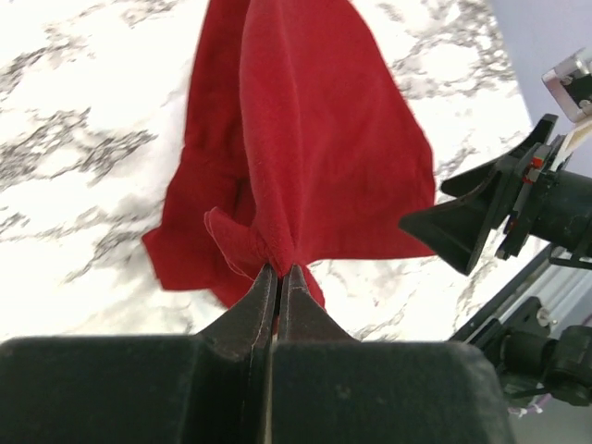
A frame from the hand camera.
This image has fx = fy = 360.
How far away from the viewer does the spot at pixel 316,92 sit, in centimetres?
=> 39.7
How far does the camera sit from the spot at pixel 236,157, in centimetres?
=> 34.6
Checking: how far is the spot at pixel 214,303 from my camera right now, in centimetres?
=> 34.8
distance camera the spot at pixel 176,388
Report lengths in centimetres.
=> 3.3
